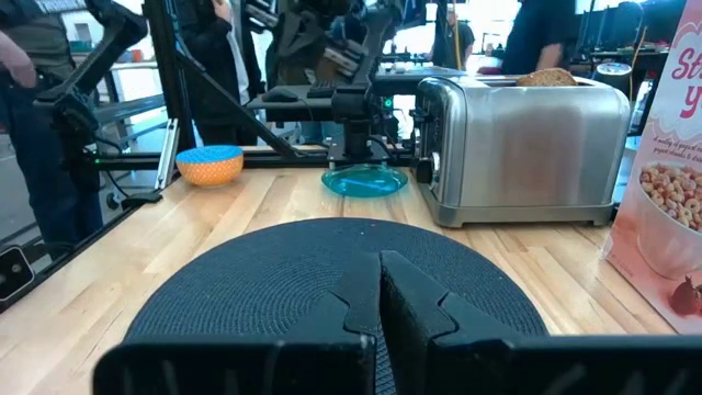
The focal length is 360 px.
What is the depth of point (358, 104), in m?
0.687
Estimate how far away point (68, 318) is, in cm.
33.5
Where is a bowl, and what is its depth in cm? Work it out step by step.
Position in the image: (211, 164)
Edge pixels: (177, 165), (241, 165)
Apparent size = 241 − 177 = 64 px
Real size ≈ 11.3 cm
Depth = focal length × real size / apparent size = 360 × 11.3 / 64 = 63.6 cm
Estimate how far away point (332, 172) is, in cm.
69.6
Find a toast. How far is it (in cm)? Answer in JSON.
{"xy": [552, 77], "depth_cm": 47.7}
